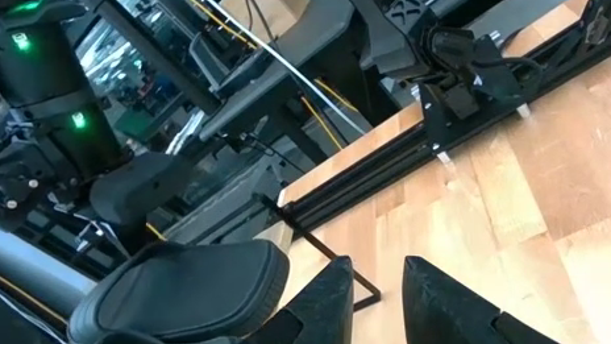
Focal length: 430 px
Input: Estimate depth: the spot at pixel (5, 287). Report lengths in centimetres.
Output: 386.4 centimetres
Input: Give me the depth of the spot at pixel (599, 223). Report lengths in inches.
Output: 12.8 inches
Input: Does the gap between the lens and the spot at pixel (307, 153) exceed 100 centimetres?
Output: yes
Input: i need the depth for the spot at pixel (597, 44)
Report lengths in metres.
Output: 0.440 metres
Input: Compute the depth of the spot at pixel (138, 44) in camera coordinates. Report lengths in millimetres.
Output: 1011 millimetres
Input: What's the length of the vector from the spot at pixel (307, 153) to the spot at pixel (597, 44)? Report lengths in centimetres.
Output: 197.3 centimetres
